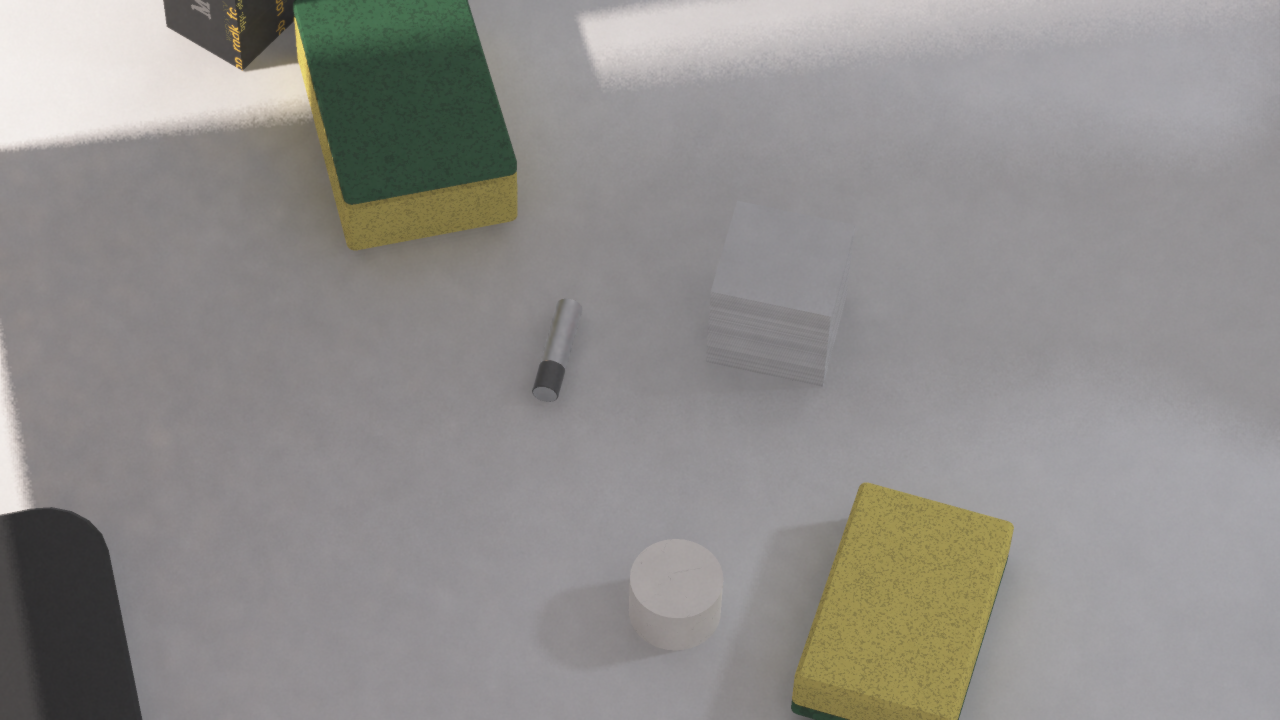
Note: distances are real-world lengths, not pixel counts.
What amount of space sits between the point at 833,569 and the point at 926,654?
4.9cm

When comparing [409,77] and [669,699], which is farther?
[409,77]

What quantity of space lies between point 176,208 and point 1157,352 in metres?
0.398

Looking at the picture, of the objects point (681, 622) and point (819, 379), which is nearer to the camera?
point (681, 622)

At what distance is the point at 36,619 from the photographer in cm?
128.1

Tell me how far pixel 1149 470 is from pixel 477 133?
0.297 metres

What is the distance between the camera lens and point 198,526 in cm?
131.9

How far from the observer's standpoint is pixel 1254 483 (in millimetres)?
1342

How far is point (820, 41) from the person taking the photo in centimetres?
146.9

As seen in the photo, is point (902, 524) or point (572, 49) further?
point (572, 49)

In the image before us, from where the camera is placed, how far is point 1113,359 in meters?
1.375

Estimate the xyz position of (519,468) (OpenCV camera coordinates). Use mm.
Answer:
(-46, 42, 1338)

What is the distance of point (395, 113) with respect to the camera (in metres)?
1.393

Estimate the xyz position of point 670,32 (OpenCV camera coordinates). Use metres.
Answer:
(0.013, -0.138, 1.470)

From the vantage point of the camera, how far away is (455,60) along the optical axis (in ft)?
4.626

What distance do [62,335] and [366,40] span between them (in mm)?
173

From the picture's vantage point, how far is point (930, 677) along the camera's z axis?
1258 mm
